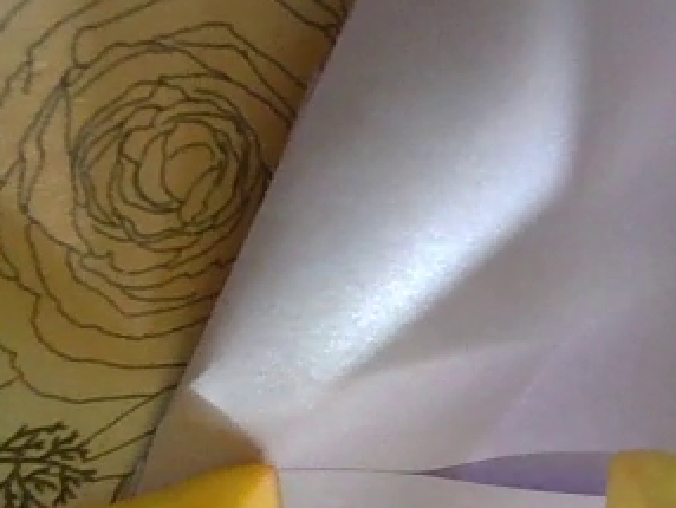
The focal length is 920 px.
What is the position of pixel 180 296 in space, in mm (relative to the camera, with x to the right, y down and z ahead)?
(-13, 4, 82)

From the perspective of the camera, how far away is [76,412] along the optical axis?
3.22 inches

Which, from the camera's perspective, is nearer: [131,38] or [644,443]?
[131,38]

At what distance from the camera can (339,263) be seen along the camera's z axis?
0.085m

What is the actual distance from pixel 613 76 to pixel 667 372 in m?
0.049

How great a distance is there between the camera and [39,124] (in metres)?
0.069

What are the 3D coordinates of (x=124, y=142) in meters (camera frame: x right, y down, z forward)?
(-0.017, -0.009, 0.073)

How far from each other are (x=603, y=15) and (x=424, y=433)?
0.048 metres

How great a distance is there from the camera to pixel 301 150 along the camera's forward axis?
0.080 metres

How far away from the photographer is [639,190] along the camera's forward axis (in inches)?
4.07

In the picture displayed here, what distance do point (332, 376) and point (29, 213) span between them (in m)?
0.033

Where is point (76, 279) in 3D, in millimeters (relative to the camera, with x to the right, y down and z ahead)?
(-21, 2, 76)

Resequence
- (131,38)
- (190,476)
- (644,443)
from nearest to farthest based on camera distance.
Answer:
(131,38) < (190,476) < (644,443)

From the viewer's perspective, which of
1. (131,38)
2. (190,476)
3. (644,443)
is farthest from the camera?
(644,443)

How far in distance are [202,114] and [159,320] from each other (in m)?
0.019

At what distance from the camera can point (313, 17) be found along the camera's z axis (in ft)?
0.250

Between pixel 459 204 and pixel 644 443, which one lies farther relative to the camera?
pixel 644 443

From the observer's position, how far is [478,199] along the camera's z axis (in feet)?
0.293

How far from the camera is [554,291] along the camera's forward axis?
0.338 feet

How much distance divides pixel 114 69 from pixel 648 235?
2.65 inches

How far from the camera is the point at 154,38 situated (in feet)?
0.231
